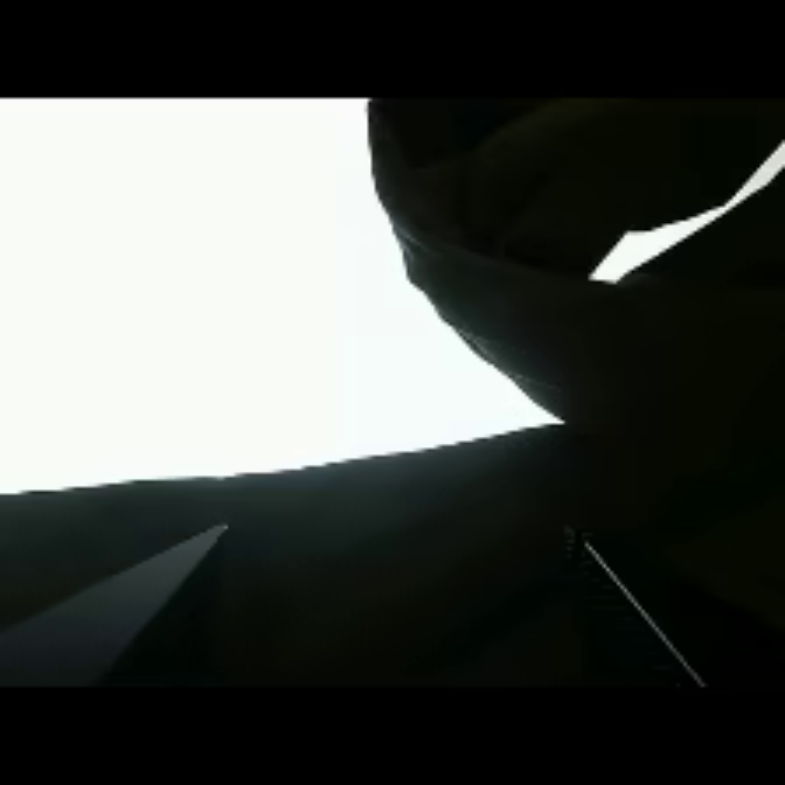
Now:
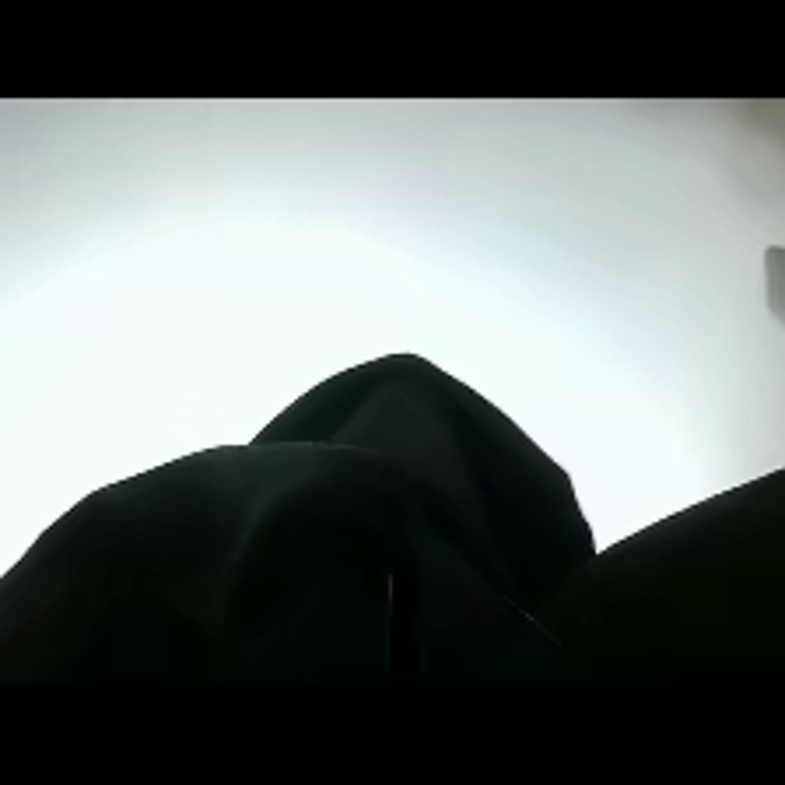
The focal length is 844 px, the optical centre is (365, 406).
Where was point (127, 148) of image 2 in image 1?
out of view
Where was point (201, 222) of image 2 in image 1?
out of view
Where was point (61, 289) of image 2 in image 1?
out of view
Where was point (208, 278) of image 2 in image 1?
out of view
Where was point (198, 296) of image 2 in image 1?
out of view
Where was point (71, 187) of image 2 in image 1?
out of view
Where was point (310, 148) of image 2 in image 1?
out of view
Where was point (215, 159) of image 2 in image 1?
out of view
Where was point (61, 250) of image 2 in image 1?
out of view
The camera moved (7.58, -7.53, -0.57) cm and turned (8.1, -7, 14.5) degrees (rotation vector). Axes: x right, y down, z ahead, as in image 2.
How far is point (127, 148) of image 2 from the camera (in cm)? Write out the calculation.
In image 1: out of view, so can't triangulate
Depth ≈ 39.0 cm
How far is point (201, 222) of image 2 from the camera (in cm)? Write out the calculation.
In image 1: out of view, so can't triangulate
Depth ≈ 38.2 cm
